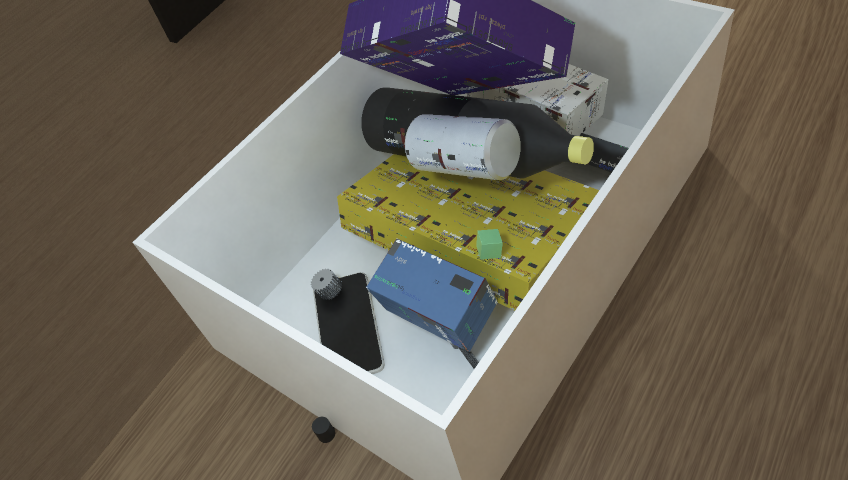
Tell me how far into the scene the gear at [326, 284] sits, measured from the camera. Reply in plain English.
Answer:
It's roughly 89.7 cm from the lens.
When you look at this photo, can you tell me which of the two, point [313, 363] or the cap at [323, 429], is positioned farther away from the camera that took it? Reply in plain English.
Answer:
Looks like the cap at [323, 429].
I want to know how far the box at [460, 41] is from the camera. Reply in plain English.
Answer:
That's 70.2 cm.
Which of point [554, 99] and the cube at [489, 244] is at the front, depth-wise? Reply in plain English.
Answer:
Closer: the cube at [489, 244]
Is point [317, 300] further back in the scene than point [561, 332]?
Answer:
Yep.
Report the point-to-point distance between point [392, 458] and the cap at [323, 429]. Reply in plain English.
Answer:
Just about 9.0 cm.
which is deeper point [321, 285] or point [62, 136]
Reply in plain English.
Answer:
Point [62, 136], it's more distant.
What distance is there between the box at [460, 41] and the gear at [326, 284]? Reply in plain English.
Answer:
Just about 35.6 cm.
